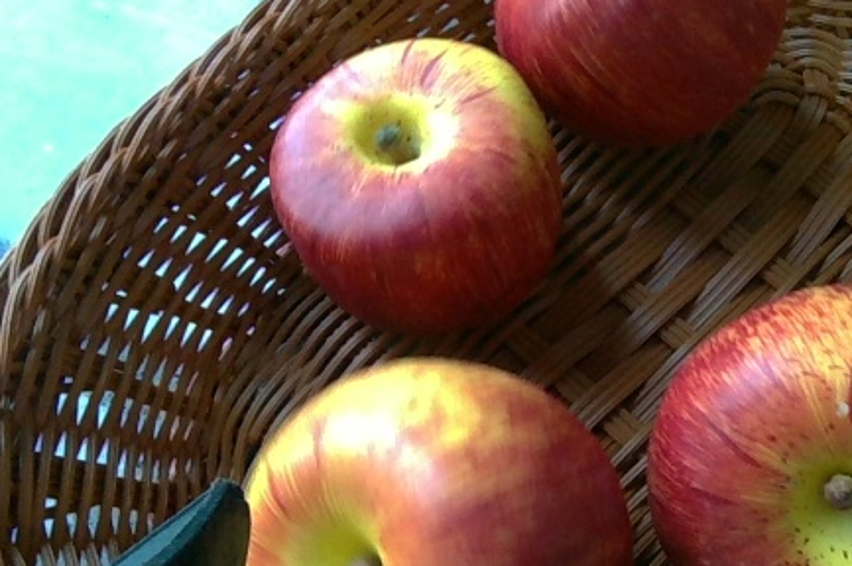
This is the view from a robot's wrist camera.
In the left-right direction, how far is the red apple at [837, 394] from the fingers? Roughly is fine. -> 0.05 m right
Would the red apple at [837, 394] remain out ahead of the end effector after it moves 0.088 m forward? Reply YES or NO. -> NO
